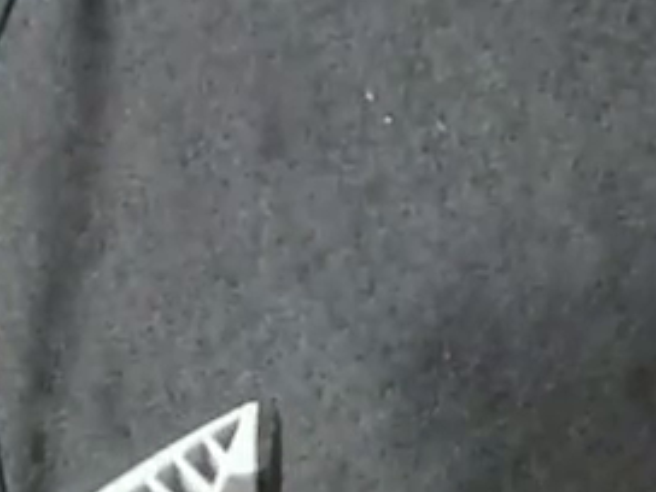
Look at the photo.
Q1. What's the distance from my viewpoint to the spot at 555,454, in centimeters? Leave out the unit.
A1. 13.5

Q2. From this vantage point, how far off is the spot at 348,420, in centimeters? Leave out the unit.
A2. 14.5

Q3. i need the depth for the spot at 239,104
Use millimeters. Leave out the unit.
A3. 156

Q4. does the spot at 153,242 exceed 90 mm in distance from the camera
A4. Yep

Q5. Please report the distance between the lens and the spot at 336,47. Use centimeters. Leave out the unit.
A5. 15.2

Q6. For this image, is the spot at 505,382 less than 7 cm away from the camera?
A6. Nope

